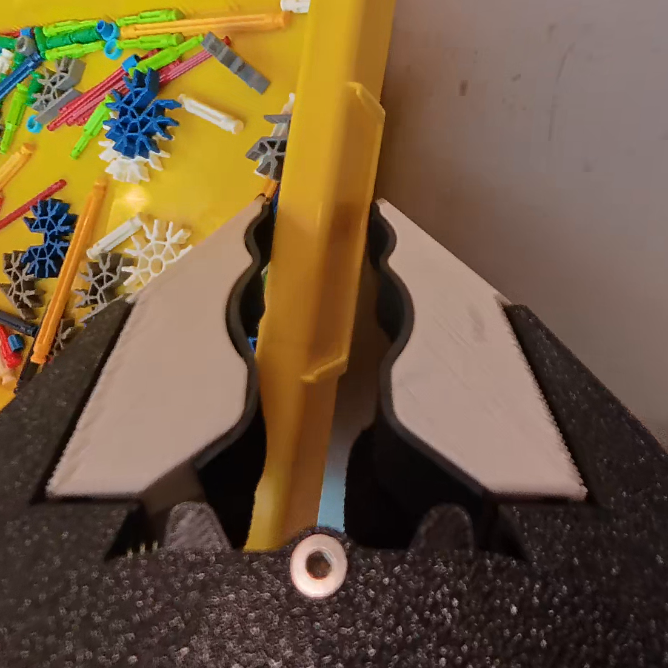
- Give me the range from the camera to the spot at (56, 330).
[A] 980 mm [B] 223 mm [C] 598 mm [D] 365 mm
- B
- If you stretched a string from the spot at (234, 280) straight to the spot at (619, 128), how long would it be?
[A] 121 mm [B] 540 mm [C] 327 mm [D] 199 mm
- A
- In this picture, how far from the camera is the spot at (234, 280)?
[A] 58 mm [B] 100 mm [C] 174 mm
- B
